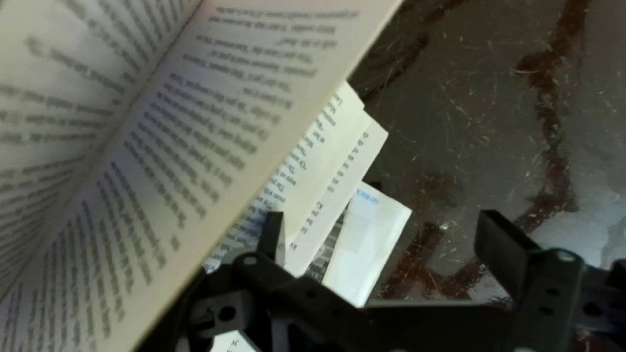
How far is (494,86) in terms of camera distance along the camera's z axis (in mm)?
220

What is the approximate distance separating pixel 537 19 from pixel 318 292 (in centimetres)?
22.8

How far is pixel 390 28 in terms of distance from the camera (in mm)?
199

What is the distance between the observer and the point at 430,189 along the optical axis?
0.22 metres

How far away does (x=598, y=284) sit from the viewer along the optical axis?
4.39 inches

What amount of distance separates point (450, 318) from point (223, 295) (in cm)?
6.5

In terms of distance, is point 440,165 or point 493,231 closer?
point 493,231

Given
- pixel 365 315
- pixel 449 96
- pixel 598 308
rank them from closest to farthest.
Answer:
pixel 365 315 → pixel 598 308 → pixel 449 96

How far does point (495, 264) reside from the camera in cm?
14.4

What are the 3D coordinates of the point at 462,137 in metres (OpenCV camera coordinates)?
(0.089, -0.025, 0.219)

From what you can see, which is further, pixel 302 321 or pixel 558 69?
pixel 558 69

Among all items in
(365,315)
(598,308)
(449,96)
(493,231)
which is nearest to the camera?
(365,315)

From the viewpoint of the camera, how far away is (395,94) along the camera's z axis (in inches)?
8.07

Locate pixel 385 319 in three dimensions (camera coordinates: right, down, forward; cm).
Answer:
(1.6, 3.3, 8.4)

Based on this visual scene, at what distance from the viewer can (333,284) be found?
0.19 m

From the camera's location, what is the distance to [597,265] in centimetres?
25.8

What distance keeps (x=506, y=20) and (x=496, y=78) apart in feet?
0.11

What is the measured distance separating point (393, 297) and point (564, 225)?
0.13m

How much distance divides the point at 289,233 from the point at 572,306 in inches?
4.10

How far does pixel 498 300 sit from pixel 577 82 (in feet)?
0.50

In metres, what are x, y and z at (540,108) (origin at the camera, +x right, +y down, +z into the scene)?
(0.145, -0.045, 0.231)

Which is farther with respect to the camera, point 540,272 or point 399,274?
point 399,274

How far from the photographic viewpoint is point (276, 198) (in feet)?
0.50
